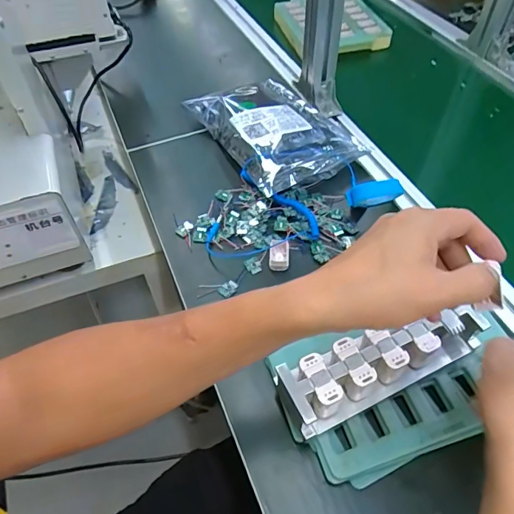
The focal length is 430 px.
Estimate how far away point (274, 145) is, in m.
0.62
